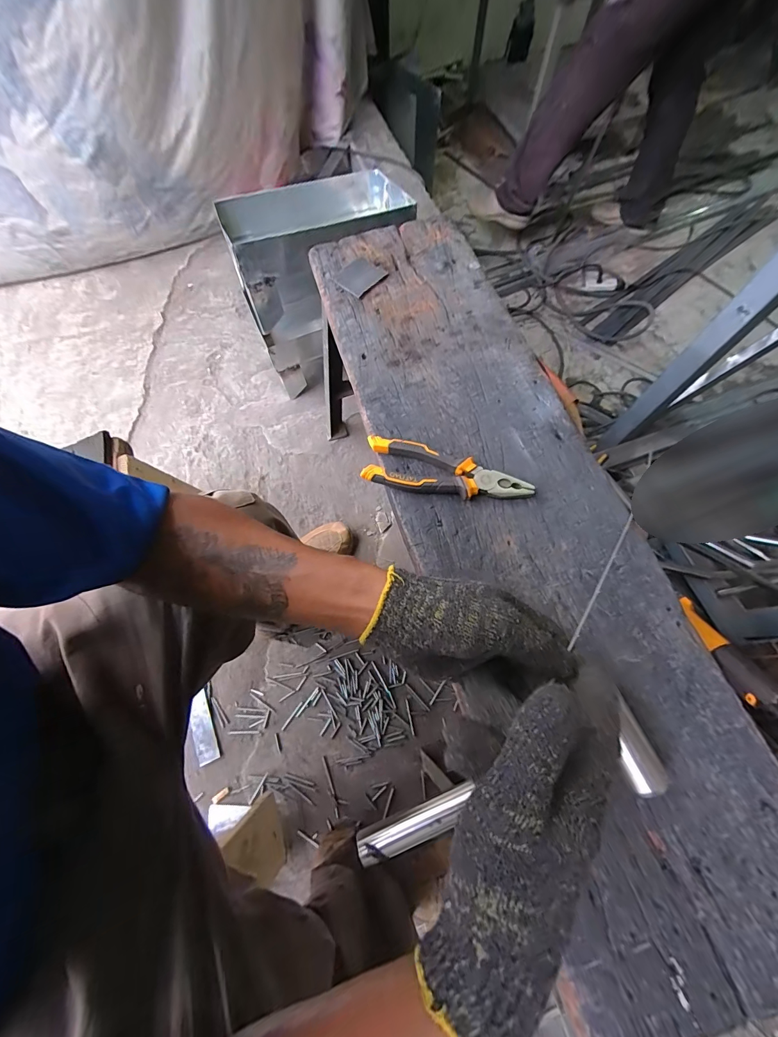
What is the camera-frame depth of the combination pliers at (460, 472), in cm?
42.8
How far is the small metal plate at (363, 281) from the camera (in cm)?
57.3
